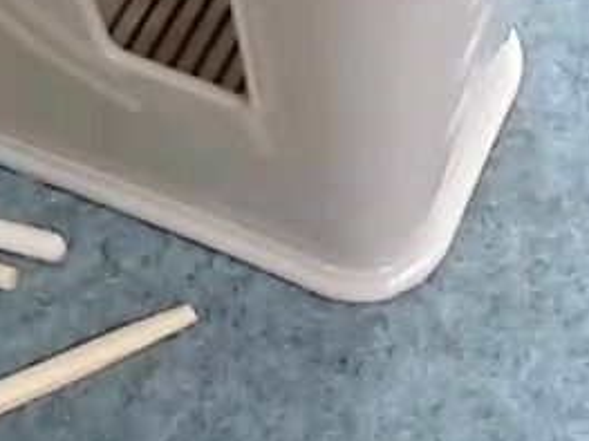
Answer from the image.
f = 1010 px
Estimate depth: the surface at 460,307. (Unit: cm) 18.4 cm
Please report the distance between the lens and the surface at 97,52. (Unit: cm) 14.6 cm
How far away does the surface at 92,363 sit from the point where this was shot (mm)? 180 mm
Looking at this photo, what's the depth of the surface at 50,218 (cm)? 19.5 cm
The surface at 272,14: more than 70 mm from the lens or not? yes
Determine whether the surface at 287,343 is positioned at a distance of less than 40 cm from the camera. yes
